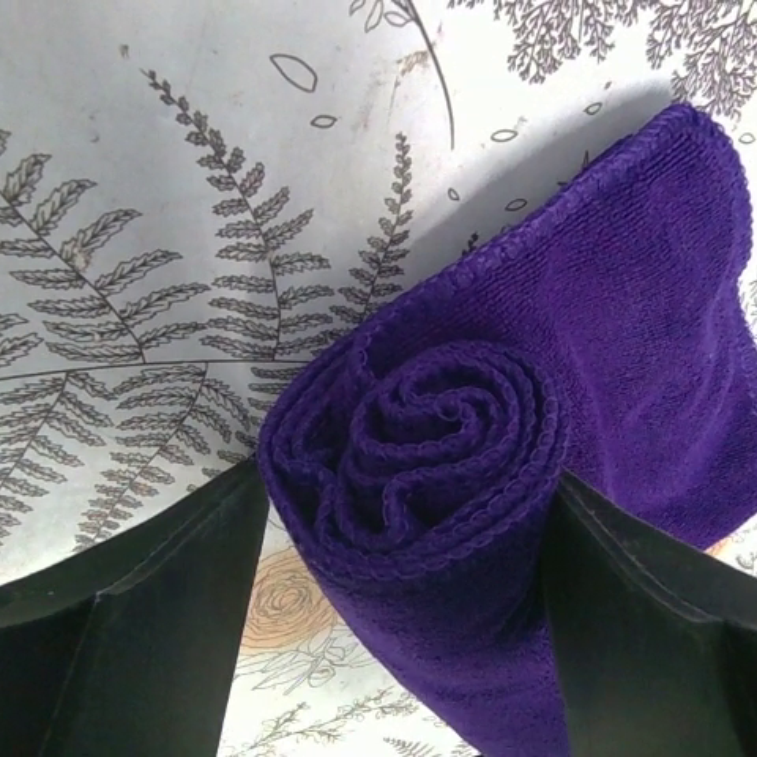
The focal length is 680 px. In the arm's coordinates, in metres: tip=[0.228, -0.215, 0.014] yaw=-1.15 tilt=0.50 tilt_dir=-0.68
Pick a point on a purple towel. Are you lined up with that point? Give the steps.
Purple towel: at (461, 413)
Where the gripper would land: (395, 474)
Error right in the image ~ 0.006 m
Error up in the image ~ 0.027 m
Image right, in the arm's axes = (cos(yaw), sin(yaw)) = (cos(-1.15), sin(-1.15)) = (0.408, -0.913)
Image up, in the arm's axes = (-sin(yaw), cos(yaw)) = (0.913, 0.408)
Move = error right * image right + error up * image up = 0.006 * (0.408, -0.913) + 0.027 * (0.913, 0.408) = (0.027, 0.006) m
Goal = tip + move = (0.228, -0.215) + (0.027, 0.006) = (0.255, -0.209) m
Distance to move = sqrt(0.027**2 + 0.006**2) = 0.028 m
Lined up (within 0.02 m)? 0.028 >= 0.02, so no
